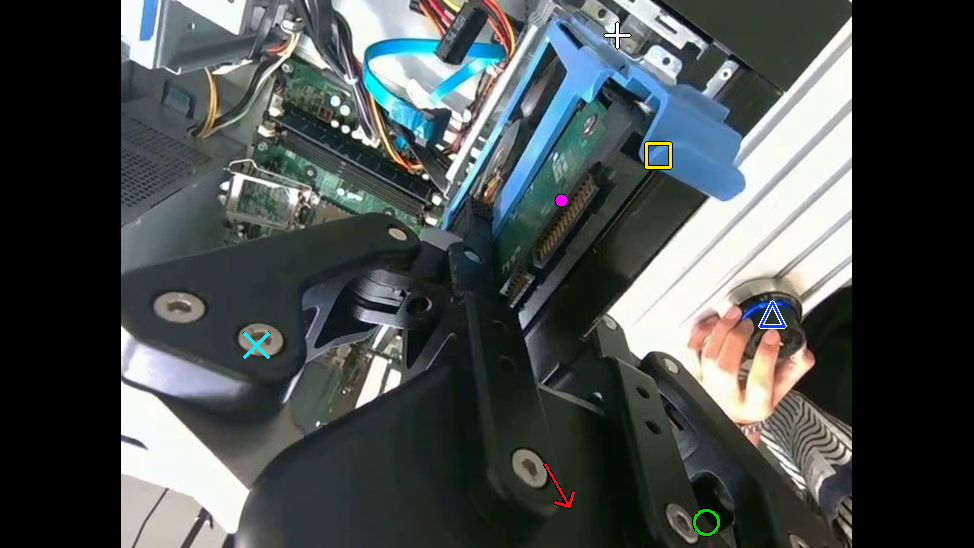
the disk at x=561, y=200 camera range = 113 mm.
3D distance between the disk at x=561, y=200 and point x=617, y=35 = 124 mm.
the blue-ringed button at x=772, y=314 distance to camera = 419 mm.
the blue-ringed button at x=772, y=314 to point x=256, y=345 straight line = 466 mm.
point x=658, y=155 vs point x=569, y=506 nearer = Point x=569, y=506.
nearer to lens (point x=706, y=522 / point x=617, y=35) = Point x=706, y=522.
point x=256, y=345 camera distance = 66 mm.
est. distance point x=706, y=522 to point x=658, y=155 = 66 mm.
